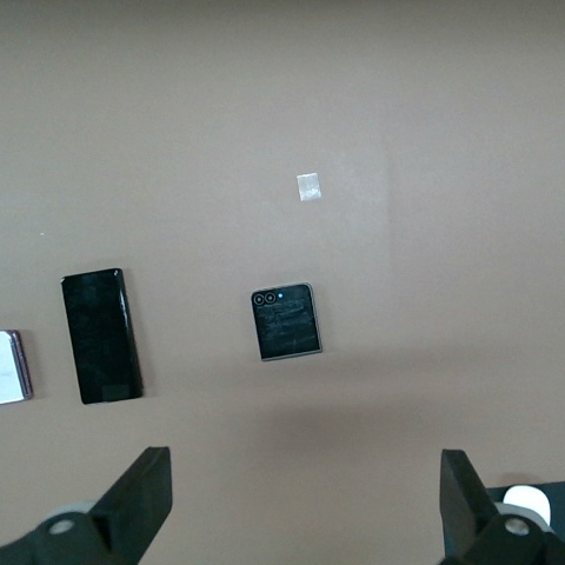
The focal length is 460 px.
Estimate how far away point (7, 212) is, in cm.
54.1
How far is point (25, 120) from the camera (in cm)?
53.1
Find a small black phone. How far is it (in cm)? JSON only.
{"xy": [283, 308], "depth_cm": 54.3}
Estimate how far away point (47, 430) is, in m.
0.560
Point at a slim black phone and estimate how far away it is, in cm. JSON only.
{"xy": [94, 297], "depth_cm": 54.3}
